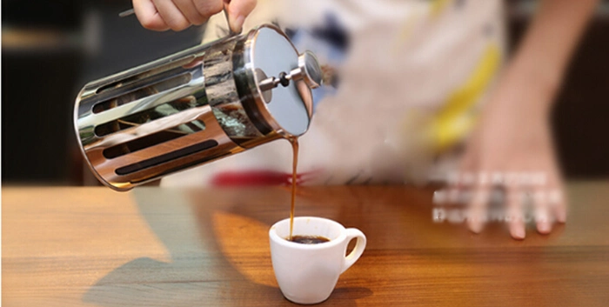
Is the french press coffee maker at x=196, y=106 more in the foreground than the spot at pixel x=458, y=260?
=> Yes.
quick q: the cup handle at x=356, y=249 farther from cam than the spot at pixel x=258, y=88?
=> Yes.
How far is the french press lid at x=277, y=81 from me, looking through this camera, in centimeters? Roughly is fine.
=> 61cm.
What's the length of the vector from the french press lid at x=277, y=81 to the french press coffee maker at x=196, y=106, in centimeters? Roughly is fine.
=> 7cm.
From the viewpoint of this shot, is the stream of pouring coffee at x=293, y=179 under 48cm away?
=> No.
